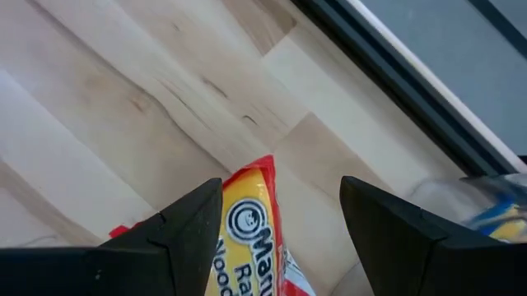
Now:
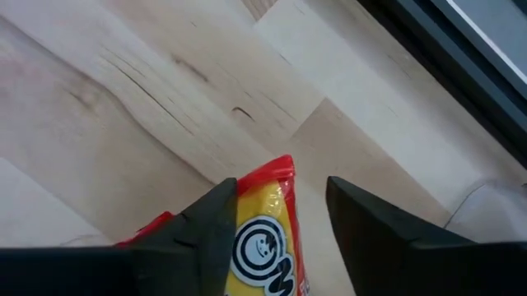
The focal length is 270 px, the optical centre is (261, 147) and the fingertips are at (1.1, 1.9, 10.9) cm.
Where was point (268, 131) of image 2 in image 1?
[267, 133]
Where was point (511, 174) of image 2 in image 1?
[449, 172]
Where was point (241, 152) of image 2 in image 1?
[247, 147]
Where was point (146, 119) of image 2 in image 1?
[181, 121]
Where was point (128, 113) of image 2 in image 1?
[168, 116]
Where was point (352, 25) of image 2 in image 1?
[330, 61]
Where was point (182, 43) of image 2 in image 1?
[209, 70]
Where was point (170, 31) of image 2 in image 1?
[202, 62]
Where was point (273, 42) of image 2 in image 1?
[274, 71]
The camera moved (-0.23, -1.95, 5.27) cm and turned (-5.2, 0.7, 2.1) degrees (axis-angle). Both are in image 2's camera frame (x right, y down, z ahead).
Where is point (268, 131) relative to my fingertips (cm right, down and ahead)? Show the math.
Match in image 1: (267, 133)
Lens distortion: small
With the camera's turn undone = (267, 133) rotated by (5.2, -0.7, -2.1) degrees = (263, 108)
Disparity in y = 108 - 131 = -23 px
Pixels from centre = 108 - 147 = -39 px
Depth = (focal length * move down - pixels from centre * move ahead) / disparity = (270 * (-1.95) - (-39) * 5.27) / (-23) = (-526.5 - (-205.53)) / (-23) = -320.97 / (-23) = 14.0 cm
Right of the camera = (x - centre x) * depth / focal length = (268 - 261) * 14.0 / 270 = 0.4 cm
Down from the camera = (y - centre y) * depth / focal length = (131 - 147) * 14.0 / 270 = -0.8 cm
Offset = (right, down, depth) - fingertips = (0.4, -0.8, 14.0) - (1.1, 1.9, 10.9) = (-0.7, -2.7, 3.1) cm
Is that point where the fingertips would close? no
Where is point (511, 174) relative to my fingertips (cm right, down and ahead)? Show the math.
Match in image 1: (449, 172)
Lens distortion: small
With the camera's turn undone = (449, 172) rotated by (5.2, -0.7, -2.1) degrees = (444, 141)
Disparity in x = 444 - 511 = -67 px
Pixels from centre = 444 - 261 = 183 px
Depth = (focal length * move right - pixels from centre * move ahead) / disparity = (270 * (-0.23) - 183 * 5.27) / (-67) = (-62.1 - 964.41) / (-67) = -1026.51 / (-67) = 15.3 cm
Right of the camera: about 14.4 cm
Down from the camera: about 1.6 cm
Offset = (right, down, depth) - fingertips = (14.4, 1.6, 15.3) - (1.1, 1.9, 10.9) = (13.3, -0.3, 4.4) cm
Is that point where the fingertips would close? no
